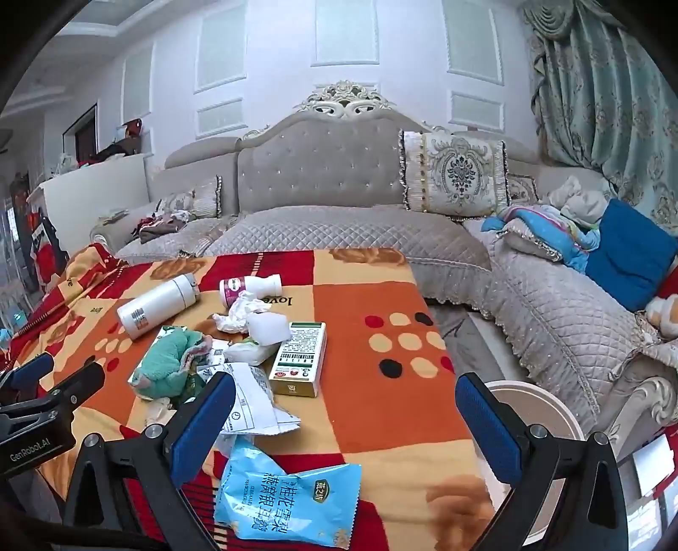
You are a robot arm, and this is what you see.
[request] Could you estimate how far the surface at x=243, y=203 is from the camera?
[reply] 162.1 centimetres
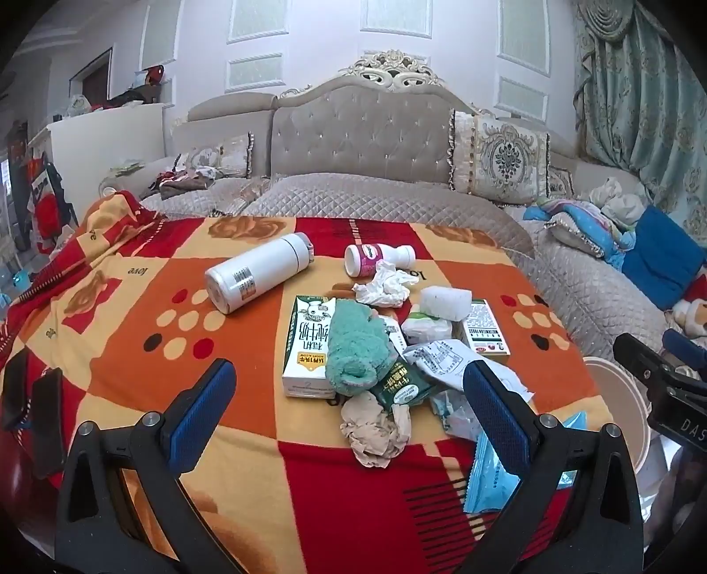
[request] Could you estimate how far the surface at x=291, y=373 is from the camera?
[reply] 22.3 centimetres
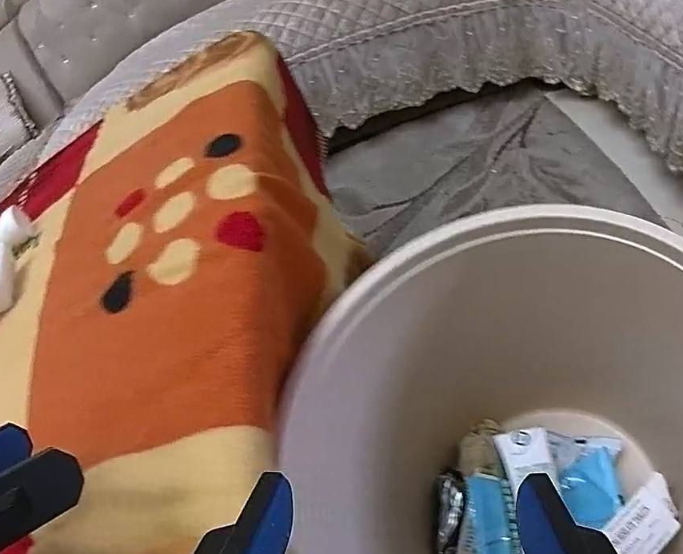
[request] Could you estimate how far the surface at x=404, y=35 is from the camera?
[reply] 93.7 centimetres
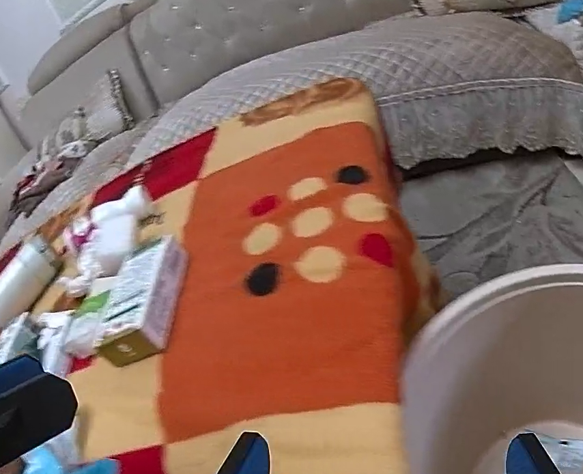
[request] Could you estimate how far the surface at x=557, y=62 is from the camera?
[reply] 85.5 centimetres
